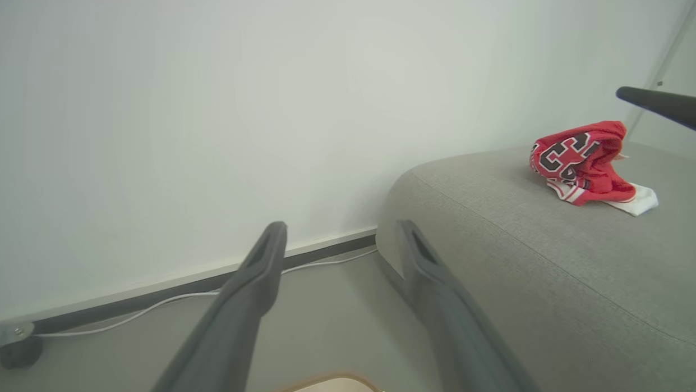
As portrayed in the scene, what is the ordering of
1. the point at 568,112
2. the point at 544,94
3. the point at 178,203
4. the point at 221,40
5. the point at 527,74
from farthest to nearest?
the point at 568,112 → the point at 544,94 → the point at 527,74 → the point at 178,203 → the point at 221,40

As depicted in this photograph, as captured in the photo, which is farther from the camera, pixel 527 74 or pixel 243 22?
pixel 527 74

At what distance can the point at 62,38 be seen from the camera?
36.1 centimetres

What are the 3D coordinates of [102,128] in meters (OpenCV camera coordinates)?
(-0.401, -0.111, 0.434)

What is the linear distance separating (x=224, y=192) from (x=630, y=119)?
68.86 inches

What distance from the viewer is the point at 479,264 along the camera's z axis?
441mm

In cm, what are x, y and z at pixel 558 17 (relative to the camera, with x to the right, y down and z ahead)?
(60.1, -51.2, 76.7)

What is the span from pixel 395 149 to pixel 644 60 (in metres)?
1.32

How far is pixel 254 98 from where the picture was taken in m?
0.53

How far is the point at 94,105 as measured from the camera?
415 mm

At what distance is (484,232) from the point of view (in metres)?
0.44

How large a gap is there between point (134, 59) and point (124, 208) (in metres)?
0.27

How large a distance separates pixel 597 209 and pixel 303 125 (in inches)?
21.87

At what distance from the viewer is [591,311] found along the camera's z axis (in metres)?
0.32

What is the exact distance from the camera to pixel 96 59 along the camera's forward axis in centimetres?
39.1

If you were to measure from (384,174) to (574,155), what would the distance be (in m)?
0.44

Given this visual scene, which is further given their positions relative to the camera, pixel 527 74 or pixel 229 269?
pixel 527 74

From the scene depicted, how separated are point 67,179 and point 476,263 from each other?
2.304ft

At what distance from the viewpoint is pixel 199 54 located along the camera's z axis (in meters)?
0.45

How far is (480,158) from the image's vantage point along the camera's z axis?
636 millimetres

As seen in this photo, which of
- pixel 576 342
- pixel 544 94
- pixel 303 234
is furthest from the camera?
pixel 544 94

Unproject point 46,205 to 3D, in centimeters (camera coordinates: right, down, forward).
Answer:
(-52.0, 1.5, 44.3)

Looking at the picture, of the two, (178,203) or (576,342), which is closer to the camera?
(576,342)
